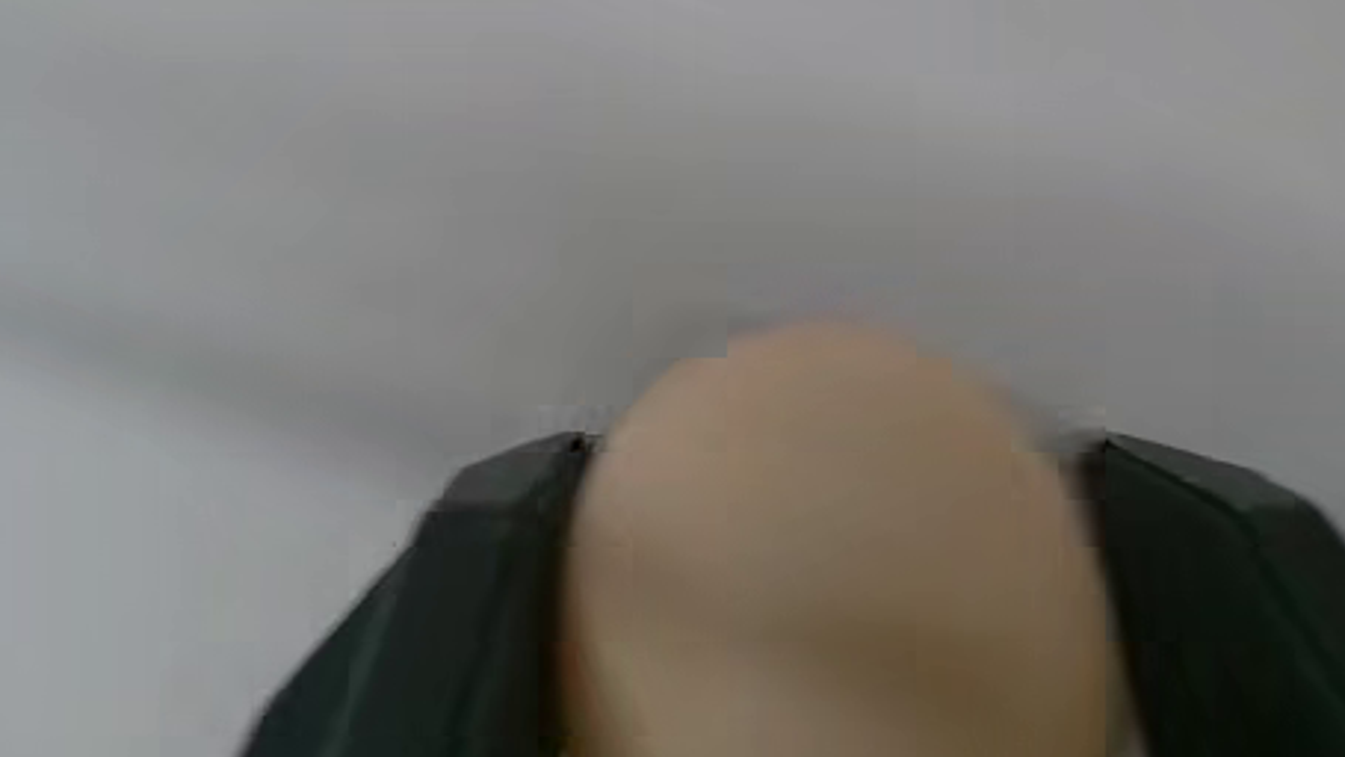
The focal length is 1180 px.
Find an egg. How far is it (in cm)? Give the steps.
Position in the image: (840, 654)
Edge pixels: (563, 680), (1115, 680)
Size in pixels = 1115 - 563 = 552 px
Actual size ≈ 3.9 cm
Distance from the camera = focal length × actual size / size in pixels = 1180 × 3.9 / 552 = 8.3 cm
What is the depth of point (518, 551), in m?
0.077
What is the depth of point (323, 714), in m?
0.067
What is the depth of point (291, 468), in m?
0.101
